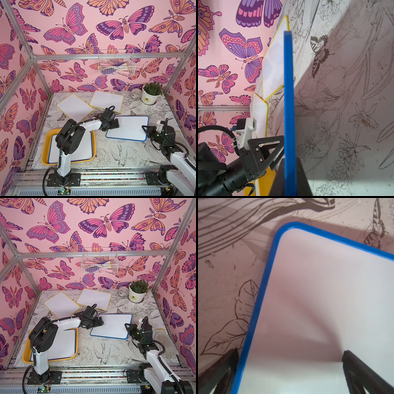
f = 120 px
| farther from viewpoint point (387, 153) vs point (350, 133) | point (350, 133) |
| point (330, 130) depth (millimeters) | 220 |
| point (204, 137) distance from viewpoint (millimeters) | 751 |
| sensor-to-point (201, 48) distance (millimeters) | 494 |
